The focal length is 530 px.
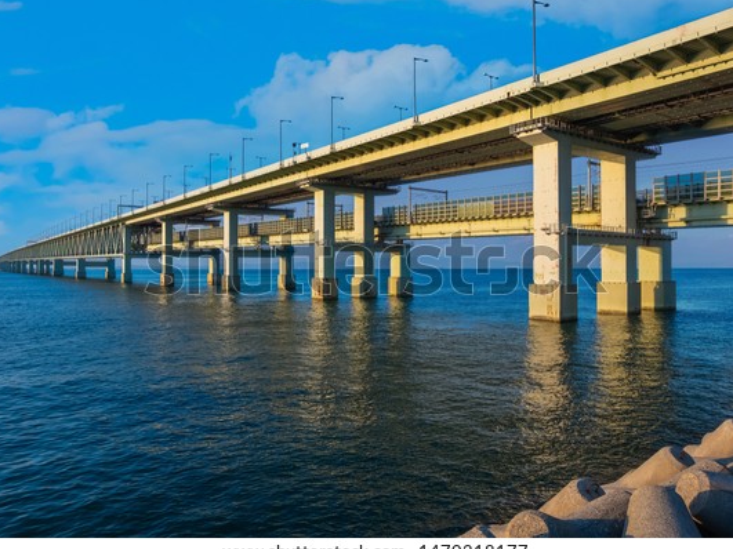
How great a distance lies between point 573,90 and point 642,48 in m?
6.66

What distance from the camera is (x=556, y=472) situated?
12699 mm

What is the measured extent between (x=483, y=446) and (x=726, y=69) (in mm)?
29251

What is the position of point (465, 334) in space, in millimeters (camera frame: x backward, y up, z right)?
(-40052, -4559, 7563)

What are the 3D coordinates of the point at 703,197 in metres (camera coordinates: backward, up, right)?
(-44.59, 6.53, 28.71)

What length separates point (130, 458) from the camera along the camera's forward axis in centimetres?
1421

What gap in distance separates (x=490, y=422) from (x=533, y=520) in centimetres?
1032

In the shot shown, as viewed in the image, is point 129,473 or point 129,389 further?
point 129,389

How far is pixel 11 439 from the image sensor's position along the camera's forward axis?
53.4 ft

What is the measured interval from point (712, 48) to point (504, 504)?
102 ft

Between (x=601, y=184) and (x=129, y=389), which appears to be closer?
(x=129, y=389)

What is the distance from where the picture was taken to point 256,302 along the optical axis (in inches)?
3030

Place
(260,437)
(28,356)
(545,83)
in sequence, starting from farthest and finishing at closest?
(545,83) → (28,356) → (260,437)

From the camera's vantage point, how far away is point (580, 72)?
1398 inches

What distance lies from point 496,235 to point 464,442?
49.4 m

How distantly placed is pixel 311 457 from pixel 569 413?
939 centimetres

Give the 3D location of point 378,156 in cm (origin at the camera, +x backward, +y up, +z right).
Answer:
(-5964, 1331, 142)

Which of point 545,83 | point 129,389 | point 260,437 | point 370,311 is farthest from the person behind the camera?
point 370,311

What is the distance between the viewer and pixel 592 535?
7.50m

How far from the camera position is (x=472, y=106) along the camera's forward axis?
144 ft

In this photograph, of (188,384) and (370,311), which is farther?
(370,311)

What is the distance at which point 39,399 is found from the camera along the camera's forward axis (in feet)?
69.5

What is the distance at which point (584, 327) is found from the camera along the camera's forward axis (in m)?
42.0
